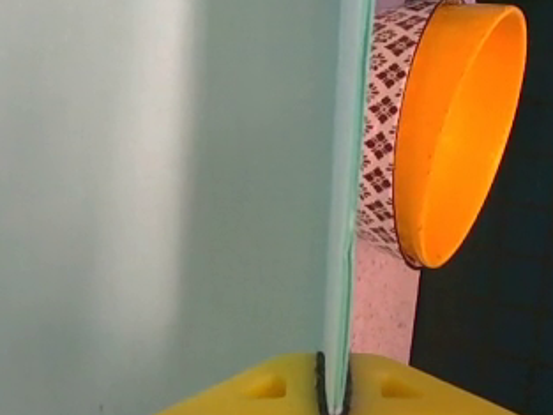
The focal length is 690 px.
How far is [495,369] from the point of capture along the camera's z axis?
51.9cm

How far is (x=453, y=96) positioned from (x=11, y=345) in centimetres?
15.3

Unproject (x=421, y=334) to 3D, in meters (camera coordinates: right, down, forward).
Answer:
(0.113, 0.097, 0.541)

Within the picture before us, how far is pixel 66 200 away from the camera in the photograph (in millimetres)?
160

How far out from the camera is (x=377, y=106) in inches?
9.48

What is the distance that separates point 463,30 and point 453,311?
1.078ft

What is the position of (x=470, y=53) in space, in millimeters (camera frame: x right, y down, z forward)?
(68, -53, 233)

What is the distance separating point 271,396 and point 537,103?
1.491 ft

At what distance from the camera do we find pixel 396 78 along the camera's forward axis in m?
0.237

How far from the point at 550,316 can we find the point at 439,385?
45.8 centimetres

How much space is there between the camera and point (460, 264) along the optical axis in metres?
0.522

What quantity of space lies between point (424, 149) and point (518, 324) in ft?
1.048

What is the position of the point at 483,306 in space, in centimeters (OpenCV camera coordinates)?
(15.5, 7.3, 51.8)

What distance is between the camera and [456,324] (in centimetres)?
52.8

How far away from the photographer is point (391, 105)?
0.777 ft

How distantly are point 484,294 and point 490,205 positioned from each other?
2.61 inches

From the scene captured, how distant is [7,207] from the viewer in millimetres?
163

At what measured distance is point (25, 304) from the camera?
16.8cm
